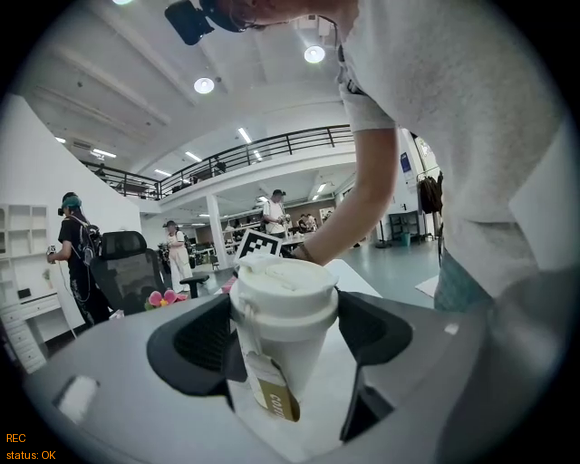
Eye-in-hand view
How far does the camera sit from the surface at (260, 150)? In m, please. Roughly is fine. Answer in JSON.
{"value_m": 4.0}
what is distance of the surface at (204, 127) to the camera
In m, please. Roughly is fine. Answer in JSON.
{"value_m": 4.2}
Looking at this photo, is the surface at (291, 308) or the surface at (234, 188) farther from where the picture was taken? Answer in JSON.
{"value": "surface at (234, 188)"}
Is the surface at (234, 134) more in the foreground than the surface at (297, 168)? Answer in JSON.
{"value": false}
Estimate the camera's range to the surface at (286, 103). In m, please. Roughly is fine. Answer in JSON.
{"value_m": 3.8}
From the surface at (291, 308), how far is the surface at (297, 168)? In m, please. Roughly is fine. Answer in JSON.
{"value_m": 4.0}
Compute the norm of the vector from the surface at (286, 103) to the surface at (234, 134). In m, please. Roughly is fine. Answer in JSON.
{"value_m": 2.8}
